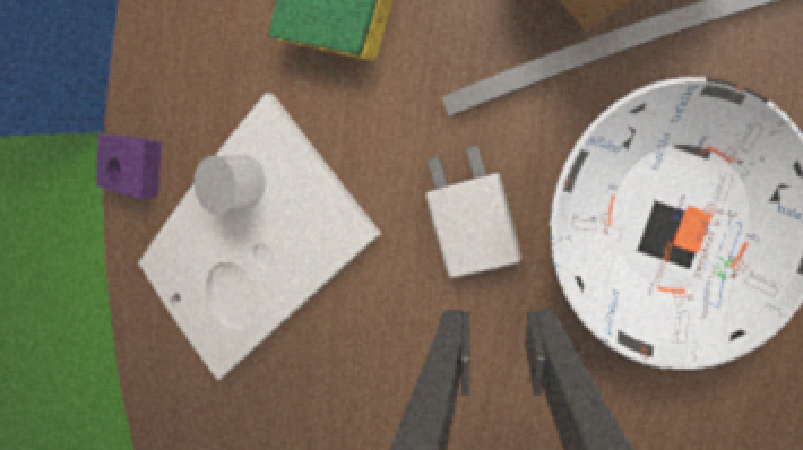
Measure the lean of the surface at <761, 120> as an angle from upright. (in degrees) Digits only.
37
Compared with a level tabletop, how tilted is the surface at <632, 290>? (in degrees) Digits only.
49
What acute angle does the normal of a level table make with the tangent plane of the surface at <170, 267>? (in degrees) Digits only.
90
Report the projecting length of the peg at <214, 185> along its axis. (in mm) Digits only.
29
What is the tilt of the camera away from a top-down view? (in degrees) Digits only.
22
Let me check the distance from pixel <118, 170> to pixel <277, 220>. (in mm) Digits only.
166
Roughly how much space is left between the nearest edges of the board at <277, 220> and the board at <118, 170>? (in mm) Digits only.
24
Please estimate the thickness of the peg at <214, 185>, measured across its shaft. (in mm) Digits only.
35
